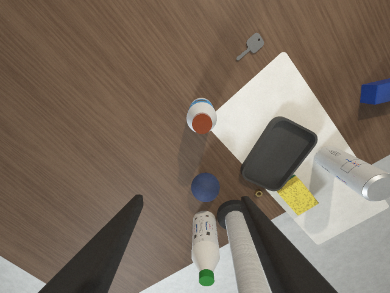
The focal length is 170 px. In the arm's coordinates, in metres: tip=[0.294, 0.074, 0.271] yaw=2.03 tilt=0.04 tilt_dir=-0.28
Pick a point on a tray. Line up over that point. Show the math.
Tray: pixel (277, 153)
Where the gripper would land: (196, 131)
Error right in the picture ≈ 0.190 m
Error up in the picture ≈ -0.075 m
Picture right, in the arm's axes = (cos(yaw), sin(yaw)) = (cos(2.03), sin(2.03)) = (-0.443, 0.896)
Picture up, in the arm's axes = (-sin(yaw), cos(yaw)) = (-0.896, -0.443)
Move = error right × picture right + error up × picture up = 0.190 × (-0.443, 0.896) + (-0.075) × (-0.896, -0.443) = (-0.017, 0.203) m
Goal = tip + move = (0.294, 0.074) + (-0.017, 0.203) = (0.277, 0.277) m
Distance to move = √((-0.017)² + 0.203²) = 0.204 m
Lined up before moving (within 0.02 m)? 0.204 ≥ 0.02, so no
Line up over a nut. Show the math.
Nut: pixel (258, 194)
Where the gripper would land: (196, 131)
Error right in the picture ≈ 0.161 m
Error up in the picture ≈ -0.188 m
Picture right, in the arm's axes = (cos(yaw), sin(yaw)) = (cos(2.03), sin(2.03)) = (-0.443, 0.896)
Picture up, in the arm's axes = (-sin(yaw), cos(yaw)) = (-0.896, -0.443)
Move = error right × picture right + error up × picture up = 0.161 × (-0.443, 0.896) + (-0.188) × (-0.896, -0.443) = (0.097, 0.228) m
Goal = tip + move = (0.294, 0.074) + (0.097, 0.228) = (0.391, 0.302) m
Distance to move = √(0.097² + 0.228²) = 0.248 m
Lined up before moving (within 0.02 m)? 0.248 ≥ 0.02, so no
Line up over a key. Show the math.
Key: pixel (252, 44)
Where the gripper would land: (196, 131)
Error right in the picture ≈ 0.102 m
Error up in the picture ≈ 0.145 m
Picture right, in the arm's axes = (cos(yaw), sin(yaw)) = (cos(2.03), sin(2.03)) = (-0.443, 0.896)
Picture up, in the arm's axes = (-sin(yaw), cos(yaw)) = (-0.896, -0.443)
Move = error right × picture right + error up × picture up = 0.102 × (-0.443, 0.896) + 0.145 × (-0.896, -0.443) = (-0.175, 0.027) m
Goal = tip + move = (0.294, 0.074) + (-0.175, 0.027) = (0.119, 0.101) m
Distance to move = √((-0.175)² + 0.027²) = 0.177 m
Lined up before moving (within 0.02 m)? 0.177 ≥ 0.02, so no
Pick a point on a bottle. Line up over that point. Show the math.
Bottle: pixel (202, 118)
Where the gripper would land: (196, 131)
Error right in the picture ≈ 0.008 m
Error up in the picture ≈ 0.030 m
Picture right, in the arm's axes = (cos(yaw), sin(yaw)) = (cos(2.03), sin(2.03)) = (-0.443, 0.896)
Picture up, in the arm's axes = (-sin(yaw), cos(yaw)) = (-0.896, -0.443)
Move = error right × picture right + error up × picture up = 0.008 × (-0.443, 0.896) + 0.030 × (-0.896, -0.443) = (-0.030, -0.006) m
Goal = tip + move = (0.294, 0.074) + (-0.030, -0.006) = (0.264, 0.068) m
Distance to move = √((-0.030)² + (-0.006)²) = 0.031 m
Lined up before moving (within 0.02 m)? 0.031 ≥ 0.02, so no
